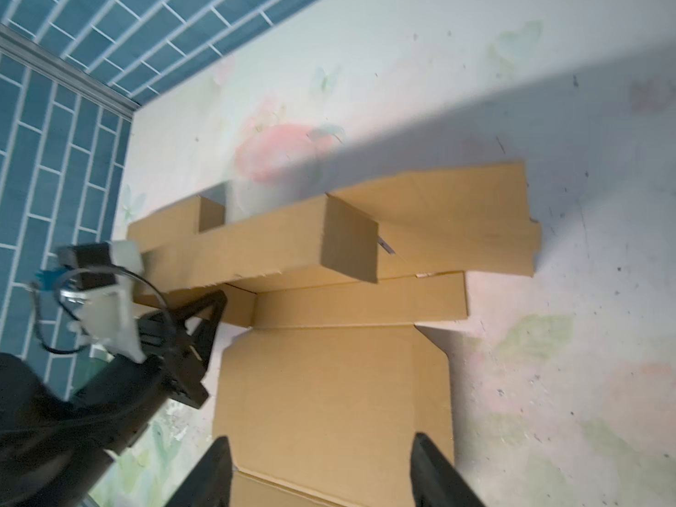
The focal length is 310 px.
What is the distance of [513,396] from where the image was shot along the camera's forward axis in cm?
22.2

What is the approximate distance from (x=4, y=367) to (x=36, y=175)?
24.45 inches

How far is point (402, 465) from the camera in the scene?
0.779 ft

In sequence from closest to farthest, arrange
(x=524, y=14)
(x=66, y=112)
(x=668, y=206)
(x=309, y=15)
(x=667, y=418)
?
(x=667, y=418), (x=668, y=206), (x=524, y=14), (x=309, y=15), (x=66, y=112)

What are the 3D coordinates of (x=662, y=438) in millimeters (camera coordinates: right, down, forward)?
(183, 98, 183)

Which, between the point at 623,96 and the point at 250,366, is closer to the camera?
the point at 623,96

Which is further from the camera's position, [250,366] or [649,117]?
[250,366]

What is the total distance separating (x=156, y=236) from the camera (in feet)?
1.455

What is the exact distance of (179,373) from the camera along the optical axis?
0.231 m

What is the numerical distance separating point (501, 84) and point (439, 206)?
17.3cm

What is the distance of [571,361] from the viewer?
8.30 inches

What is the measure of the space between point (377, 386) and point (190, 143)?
0.481 m

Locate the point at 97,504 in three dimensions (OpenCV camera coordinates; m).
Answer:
(-0.406, 0.395, 0.470)

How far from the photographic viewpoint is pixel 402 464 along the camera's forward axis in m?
0.238

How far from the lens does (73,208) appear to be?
2.045ft

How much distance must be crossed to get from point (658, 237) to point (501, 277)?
0.086 meters

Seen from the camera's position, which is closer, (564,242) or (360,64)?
(564,242)

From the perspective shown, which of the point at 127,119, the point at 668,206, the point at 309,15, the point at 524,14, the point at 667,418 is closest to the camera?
the point at 667,418

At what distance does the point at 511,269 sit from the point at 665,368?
93 millimetres

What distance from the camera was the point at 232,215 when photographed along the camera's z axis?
1.403 feet

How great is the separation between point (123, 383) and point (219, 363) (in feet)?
0.535

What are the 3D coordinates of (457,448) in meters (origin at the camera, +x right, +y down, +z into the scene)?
(0.088, 0.136, 0.231)

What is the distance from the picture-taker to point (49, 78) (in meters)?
0.602
